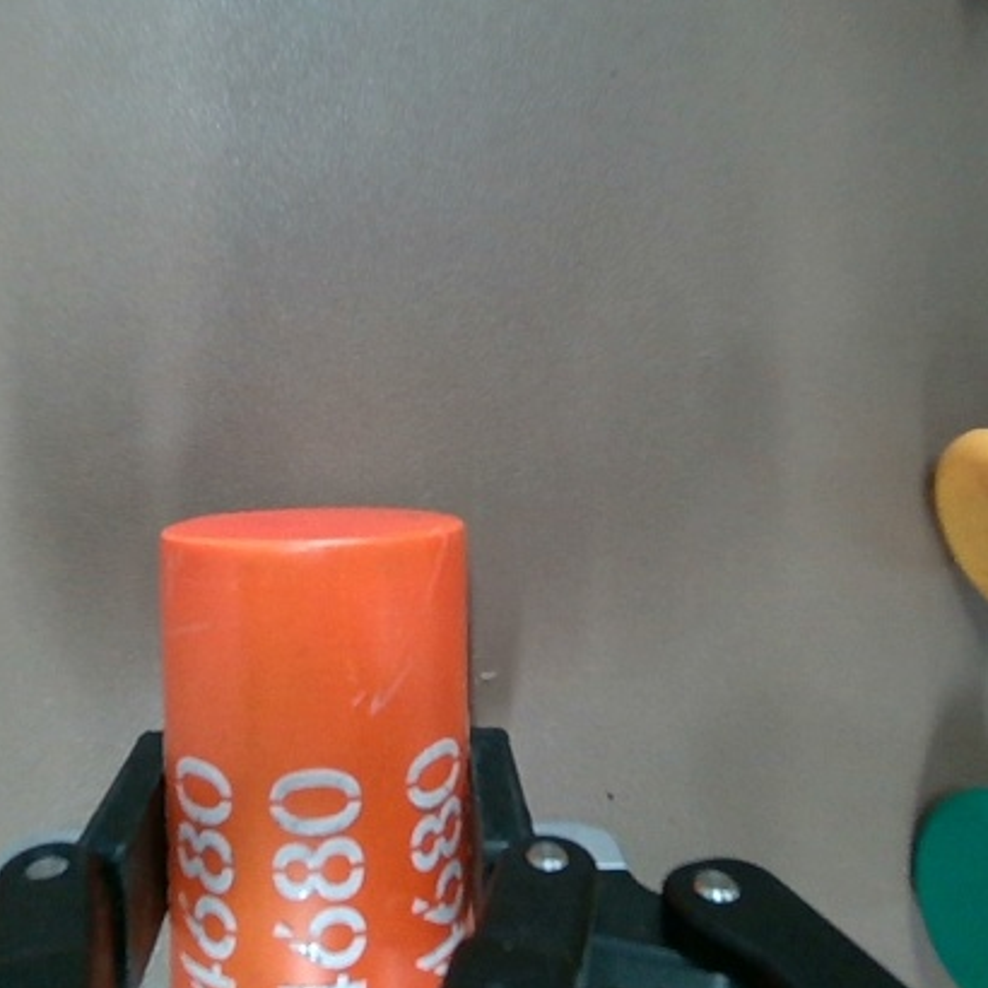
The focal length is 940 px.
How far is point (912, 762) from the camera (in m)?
0.180
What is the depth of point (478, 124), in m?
0.175
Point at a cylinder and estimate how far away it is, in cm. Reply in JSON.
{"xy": [314, 622], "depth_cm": 12.1}
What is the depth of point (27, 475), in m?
0.173
